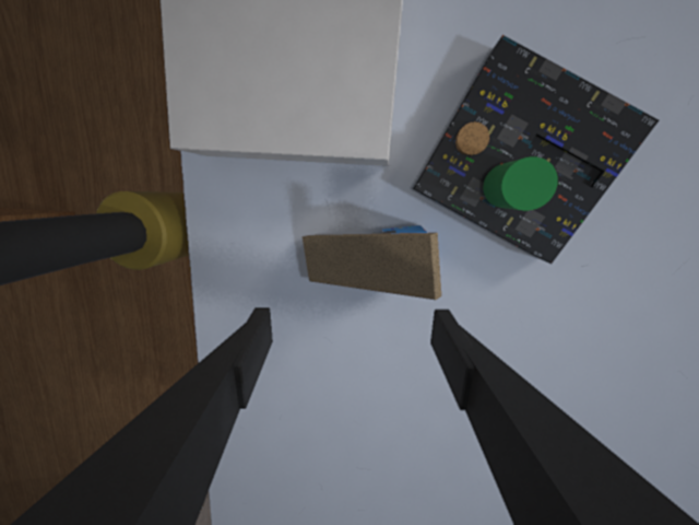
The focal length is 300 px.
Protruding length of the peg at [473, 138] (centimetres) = 0.8
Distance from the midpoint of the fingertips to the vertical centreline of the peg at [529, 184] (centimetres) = 13.4
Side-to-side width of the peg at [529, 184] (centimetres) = 4.0
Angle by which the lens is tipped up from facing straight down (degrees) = 15
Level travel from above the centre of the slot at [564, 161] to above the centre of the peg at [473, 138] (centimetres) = 8.3
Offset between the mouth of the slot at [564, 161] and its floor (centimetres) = 0.6
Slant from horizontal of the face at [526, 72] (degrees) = 0
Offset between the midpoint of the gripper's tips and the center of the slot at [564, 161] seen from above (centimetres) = 18.5
